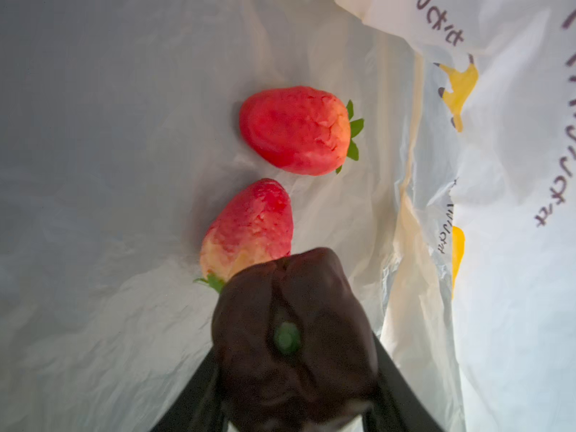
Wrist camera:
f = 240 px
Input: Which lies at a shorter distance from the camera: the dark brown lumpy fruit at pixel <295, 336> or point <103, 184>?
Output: the dark brown lumpy fruit at pixel <295, 336>
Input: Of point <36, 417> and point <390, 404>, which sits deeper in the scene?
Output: point <36, 417>
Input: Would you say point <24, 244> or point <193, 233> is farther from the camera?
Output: point <193, 233>
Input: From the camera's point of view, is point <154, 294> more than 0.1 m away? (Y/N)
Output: Y
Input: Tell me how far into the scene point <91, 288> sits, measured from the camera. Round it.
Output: 0.12 m
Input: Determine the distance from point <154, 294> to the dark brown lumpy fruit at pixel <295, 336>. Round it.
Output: 0.10 m
